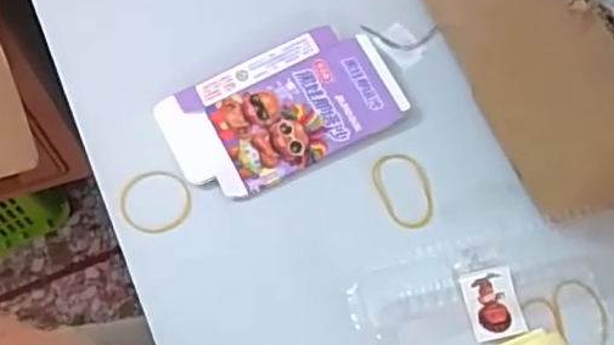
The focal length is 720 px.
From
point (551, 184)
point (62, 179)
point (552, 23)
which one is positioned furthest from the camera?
point (62, 179)

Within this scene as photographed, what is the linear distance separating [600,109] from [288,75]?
0.656ft

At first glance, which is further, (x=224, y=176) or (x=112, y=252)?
(x=112, y=252)

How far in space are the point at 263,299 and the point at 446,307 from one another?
11.0cm

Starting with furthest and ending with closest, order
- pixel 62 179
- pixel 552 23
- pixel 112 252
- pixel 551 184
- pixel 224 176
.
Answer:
pixel 112 252 > pixel 62 179 > pixel 224 176 > pixel 551 184 > pixel 552 23

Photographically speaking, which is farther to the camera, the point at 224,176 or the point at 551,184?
the point at 224,176

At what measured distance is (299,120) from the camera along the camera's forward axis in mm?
472

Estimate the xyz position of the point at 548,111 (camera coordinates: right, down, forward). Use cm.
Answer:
(12.7, -3.2, 39.3)

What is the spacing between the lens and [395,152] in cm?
47.2

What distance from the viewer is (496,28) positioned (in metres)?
0.434

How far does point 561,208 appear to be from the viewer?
0.408m

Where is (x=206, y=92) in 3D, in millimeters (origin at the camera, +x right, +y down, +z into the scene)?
(-68, -53, 478)

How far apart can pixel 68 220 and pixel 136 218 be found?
73.3cm

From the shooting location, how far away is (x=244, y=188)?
0.460m

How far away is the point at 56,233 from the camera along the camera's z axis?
1.137 meters

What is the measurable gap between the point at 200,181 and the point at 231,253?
0.050 meters

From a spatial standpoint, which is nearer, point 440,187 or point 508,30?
point 508,30

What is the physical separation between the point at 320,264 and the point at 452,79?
15.8 centimetres

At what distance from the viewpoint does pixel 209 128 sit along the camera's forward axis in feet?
1.542

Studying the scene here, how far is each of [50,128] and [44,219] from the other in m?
0.285

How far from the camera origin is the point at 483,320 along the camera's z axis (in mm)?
435

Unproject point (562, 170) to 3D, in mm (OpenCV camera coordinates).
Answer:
(136, -1, 400)

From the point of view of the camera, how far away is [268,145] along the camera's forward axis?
46.7 centimetres
